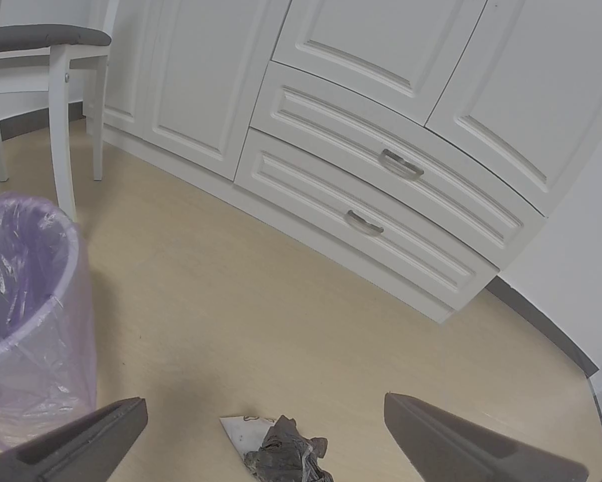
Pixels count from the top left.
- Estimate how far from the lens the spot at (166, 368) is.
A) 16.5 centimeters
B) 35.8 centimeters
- B)
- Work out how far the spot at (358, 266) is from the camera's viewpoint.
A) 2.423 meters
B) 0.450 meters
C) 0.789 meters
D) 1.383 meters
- C)
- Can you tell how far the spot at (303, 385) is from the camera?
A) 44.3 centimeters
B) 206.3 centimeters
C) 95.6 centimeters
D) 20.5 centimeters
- A)
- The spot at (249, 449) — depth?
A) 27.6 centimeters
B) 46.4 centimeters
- A)
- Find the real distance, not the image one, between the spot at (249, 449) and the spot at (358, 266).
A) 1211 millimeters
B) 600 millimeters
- B)
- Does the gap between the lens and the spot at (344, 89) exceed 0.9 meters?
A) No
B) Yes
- A)
